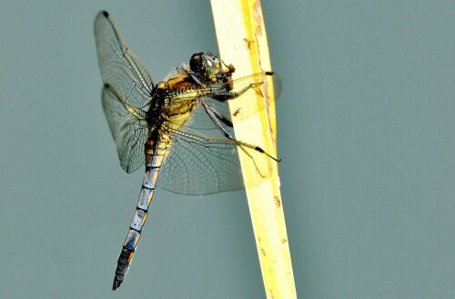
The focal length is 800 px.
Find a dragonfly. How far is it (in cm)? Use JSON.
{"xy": [168, 125], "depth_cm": 15.4}
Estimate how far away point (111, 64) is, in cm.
15.2
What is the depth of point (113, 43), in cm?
15.0
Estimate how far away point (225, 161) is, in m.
0.145
